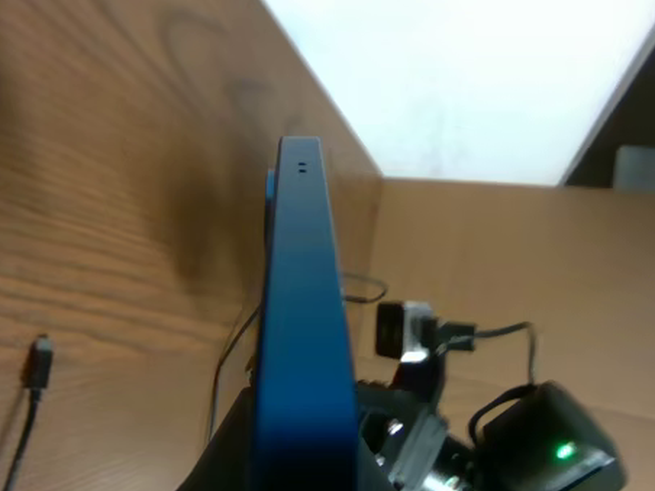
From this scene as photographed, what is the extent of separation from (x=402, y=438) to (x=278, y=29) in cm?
43.8

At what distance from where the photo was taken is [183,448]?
433 millimetres

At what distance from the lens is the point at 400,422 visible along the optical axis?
0.877ft

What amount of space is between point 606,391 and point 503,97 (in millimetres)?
592

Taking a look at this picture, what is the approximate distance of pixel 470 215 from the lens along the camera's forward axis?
1.008 meters

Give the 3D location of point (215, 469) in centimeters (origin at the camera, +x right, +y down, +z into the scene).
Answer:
(-1.5, 3.0, 6.2)

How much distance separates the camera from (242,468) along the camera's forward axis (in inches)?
2.47

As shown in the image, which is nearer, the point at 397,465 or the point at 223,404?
the point at 397,465

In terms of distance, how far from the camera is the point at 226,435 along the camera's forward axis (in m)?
0.072

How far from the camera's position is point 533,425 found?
305mm

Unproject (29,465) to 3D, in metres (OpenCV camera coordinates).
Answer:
(-0.182, 0.135, 0.272)

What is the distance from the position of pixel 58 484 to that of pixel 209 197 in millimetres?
249

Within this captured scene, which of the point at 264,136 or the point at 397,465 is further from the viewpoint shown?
the point at 264,136

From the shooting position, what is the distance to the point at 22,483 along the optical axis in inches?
10.54

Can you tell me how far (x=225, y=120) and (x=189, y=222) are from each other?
10.6 cm

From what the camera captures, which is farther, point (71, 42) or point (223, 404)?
point (223, 404)

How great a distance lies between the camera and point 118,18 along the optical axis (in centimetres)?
29.5
